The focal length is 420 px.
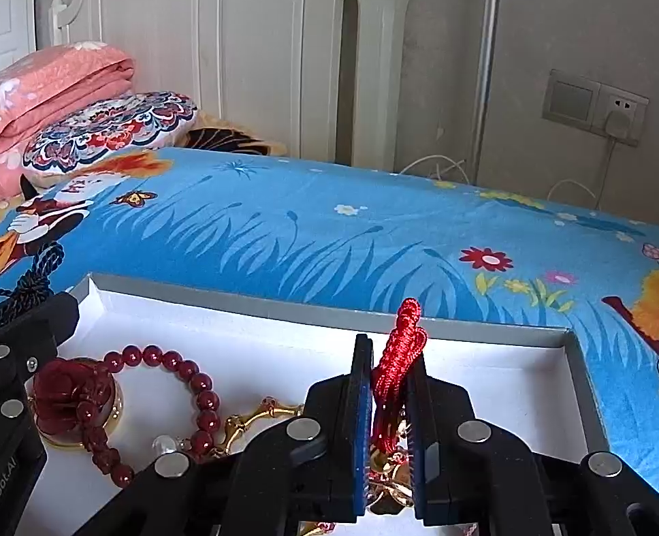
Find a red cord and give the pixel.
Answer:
[398,361]

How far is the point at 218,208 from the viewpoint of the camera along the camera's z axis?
370mm

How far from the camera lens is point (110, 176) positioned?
425 millimetres

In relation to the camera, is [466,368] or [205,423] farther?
[466,368]

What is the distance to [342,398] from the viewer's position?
9.4 centimetres

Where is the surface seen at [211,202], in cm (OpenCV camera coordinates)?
(-11.1, -5.9, 37.8)

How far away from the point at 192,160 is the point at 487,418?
1.291 feet

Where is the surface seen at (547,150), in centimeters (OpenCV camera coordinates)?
(37.1, -20.2, 63.3)

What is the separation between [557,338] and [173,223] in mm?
313

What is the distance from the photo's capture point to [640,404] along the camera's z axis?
7.31 inches

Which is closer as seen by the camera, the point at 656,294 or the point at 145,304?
the point at 145,304

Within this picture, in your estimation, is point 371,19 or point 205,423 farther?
point 371,19

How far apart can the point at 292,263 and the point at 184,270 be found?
0.08m

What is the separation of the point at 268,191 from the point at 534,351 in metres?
0.28

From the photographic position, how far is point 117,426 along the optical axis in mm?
186

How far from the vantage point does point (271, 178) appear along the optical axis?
411 millimetres

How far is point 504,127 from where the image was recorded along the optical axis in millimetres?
658

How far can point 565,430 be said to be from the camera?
17.3 cm
